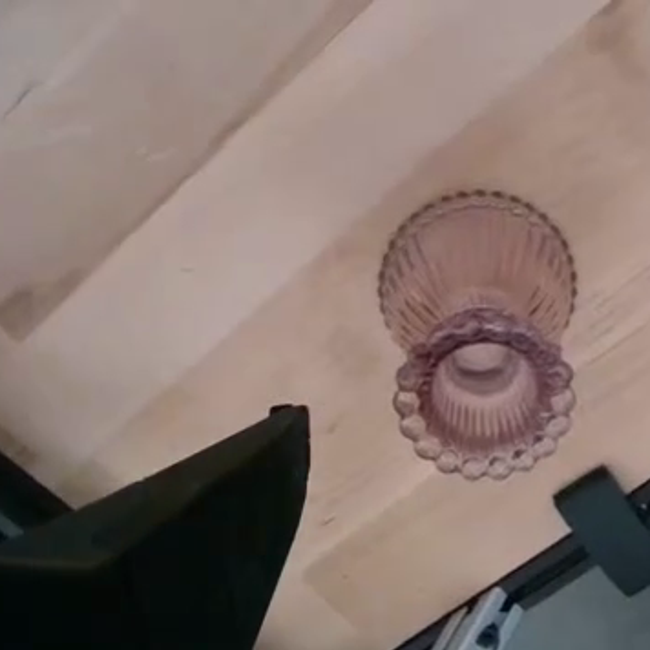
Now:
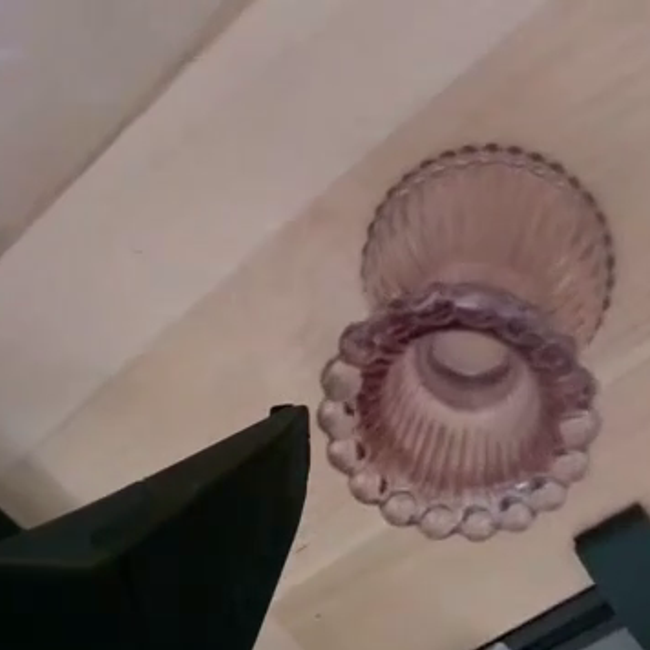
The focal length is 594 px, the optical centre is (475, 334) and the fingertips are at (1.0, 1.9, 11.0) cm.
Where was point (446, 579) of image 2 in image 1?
[451, 535]
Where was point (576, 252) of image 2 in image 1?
[549, 272]
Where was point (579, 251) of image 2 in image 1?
[551, 271]
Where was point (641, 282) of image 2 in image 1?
[598, 291]
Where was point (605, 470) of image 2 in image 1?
[579, 430]
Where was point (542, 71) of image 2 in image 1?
[516, 134]
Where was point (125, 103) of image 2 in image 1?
[182, 163]
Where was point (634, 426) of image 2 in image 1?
[601, 398]
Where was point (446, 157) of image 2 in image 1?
[444, 202]
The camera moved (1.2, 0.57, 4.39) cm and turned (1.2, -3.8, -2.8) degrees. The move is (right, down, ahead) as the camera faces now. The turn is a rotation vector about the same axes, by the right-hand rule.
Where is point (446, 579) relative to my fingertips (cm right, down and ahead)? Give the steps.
Same point in image 1: (451, 535)
Lens distortion: small
With the camera's turn undone = (451, 535) rotated by (-1.2, 3.8, 2.8) degrees = (480, 548)
Parallax in x = 480 - 446 = 34 px
Pixels from centre = 480 - 475 = 5 px
Depth = (focal length · move right - pixels from centre · move ahead) / parallax = (594 · 1.2 - 5 · 4.39) / 34 = (712.8 - 21.95) / 34 = 690.85 / 34 = 20.3 cm
Right of the camera = (x - centre x) · depth / focal length = (446 - 475) · 20.3 / 594 = -1.0 cm
Down from the camera = (y - centre y) · depth / focal length = (579 - 334) · 20.3 / 594 = 8.4 cm
Offset = (right, down, depth) - fingertips = (-1.0, 8.4, 20.3) - (1.0, 1.9, 11.0) = (-2.0, 6.5, 9.3) cm
Between the fingers? no
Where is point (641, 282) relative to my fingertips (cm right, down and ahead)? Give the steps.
Same point in image 1: (598, 291)
Lens distortion: small
With the camera's turn undone = (598, 291) rotated by (-1.2, 3.8, 2.8) degrees = (641, 310)
Parallax in y = 310 - 282 = 28 px
Pixels from centre = 310 - 334 = -24 px
Depth = (focal length · move down - pixels from centre · move ahead) / parallax = (594 · 0.57 - (-24) · 4.39) / 28 = (338.58 - (-105.36)) / 28 = 443.94 / 28 = 15.9 cm
Right of the camera = (x - centre x) · depth / focal length = (641 - 475) · 15.9 / 594 = 4.4 cm
Down from the camera = (y - centre y) · depth / focal length = (282 - 334) · 15.9 / 594 = -1.4 cm
Offset = (right, down, depth) - fingertips = (4.4, -1.4, 15.9) - (1.0, 1.9, 11.0) = (3.4, -3.3, 4.9) cm
Between the fingers? no
